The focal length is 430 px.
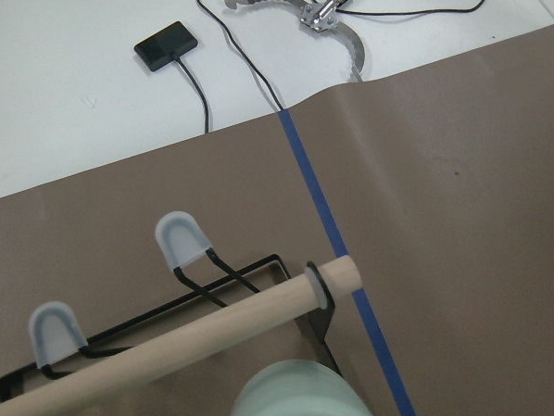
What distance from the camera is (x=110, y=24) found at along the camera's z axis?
0.610 metres

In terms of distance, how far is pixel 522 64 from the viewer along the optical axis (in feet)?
1.355

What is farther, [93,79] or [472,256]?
[93,79]

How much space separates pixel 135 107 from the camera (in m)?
0.549

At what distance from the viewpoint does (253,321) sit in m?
0.156

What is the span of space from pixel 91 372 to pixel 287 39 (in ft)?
1.709

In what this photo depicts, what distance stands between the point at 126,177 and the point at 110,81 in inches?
9.45

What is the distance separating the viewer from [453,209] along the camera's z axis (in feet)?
1.182

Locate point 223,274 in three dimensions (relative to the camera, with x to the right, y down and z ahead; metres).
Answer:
(-0.044, 0.055, 0.351)

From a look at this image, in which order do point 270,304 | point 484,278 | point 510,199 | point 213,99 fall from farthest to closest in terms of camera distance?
point 213,99, point 510,199, point 484,278, point 270,304

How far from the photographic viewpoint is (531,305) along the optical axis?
1.071ft

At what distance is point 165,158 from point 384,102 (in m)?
0.211

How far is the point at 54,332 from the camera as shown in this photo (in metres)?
0.179

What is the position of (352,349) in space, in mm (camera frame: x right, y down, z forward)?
(57, 106, 321)

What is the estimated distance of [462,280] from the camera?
33.7 cm

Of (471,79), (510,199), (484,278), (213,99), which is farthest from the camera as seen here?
(213,99)

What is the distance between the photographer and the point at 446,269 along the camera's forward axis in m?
0.341

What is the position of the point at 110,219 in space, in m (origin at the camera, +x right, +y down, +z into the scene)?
(-0.146, 0.010, 0.377)

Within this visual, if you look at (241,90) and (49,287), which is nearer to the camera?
(49,287)

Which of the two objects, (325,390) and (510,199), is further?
(510,199)

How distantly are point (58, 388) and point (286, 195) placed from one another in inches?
9.89

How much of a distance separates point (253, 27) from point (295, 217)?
1.132ft

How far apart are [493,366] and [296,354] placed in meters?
0.143
